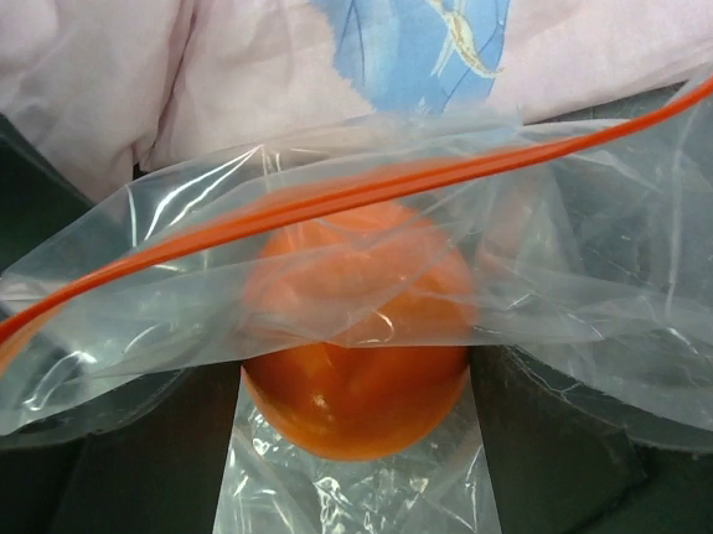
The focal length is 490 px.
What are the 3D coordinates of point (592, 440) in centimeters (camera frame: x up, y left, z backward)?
(-2.6, -3.5, -7.0)

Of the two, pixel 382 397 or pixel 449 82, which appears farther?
pixel 449 82

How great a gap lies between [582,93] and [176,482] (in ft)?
0.533

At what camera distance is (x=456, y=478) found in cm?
17.3

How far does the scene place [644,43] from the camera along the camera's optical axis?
0.145 metres

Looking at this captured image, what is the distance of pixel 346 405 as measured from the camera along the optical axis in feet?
0.409

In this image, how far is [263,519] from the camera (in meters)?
0.195

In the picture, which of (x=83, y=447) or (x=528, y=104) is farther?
(x=528, y=104)

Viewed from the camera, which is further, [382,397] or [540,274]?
[540,274]

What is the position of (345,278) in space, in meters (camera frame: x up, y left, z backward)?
(-0.003, 0.003, -0.126)

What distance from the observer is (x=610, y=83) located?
6.02 inches

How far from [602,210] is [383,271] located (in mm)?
90

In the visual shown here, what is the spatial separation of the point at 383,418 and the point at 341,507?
0.079 meters

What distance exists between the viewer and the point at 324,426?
0.127 metres

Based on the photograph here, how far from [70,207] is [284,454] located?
0.124 m

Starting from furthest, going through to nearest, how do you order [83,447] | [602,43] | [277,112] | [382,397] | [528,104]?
[277,112], [528,104], [602,43], [382,397], [83,447]

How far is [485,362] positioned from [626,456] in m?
0.069

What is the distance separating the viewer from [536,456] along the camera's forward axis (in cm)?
9.3

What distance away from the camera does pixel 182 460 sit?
0.098 metres

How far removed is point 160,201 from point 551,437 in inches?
6.78

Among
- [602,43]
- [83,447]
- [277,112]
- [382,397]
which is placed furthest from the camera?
[277,112]

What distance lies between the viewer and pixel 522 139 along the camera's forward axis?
17.3 cm

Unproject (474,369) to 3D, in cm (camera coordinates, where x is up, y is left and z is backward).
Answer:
(-3.1, -3.5, -14.3)
